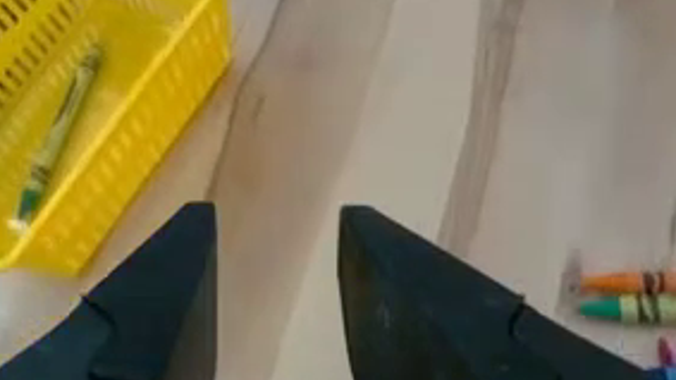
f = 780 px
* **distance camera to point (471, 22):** 13 in.
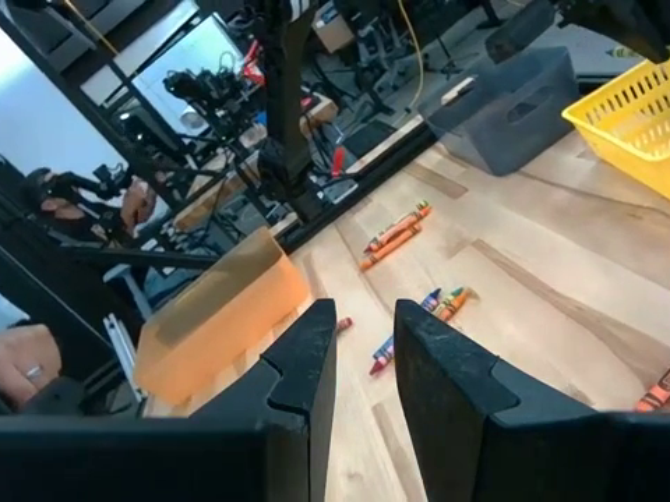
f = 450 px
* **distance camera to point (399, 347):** 4 in.
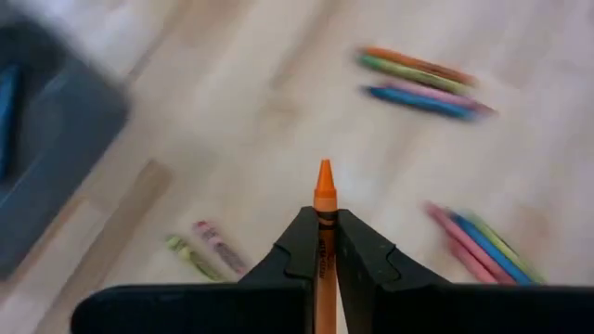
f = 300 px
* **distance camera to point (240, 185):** 9 in.
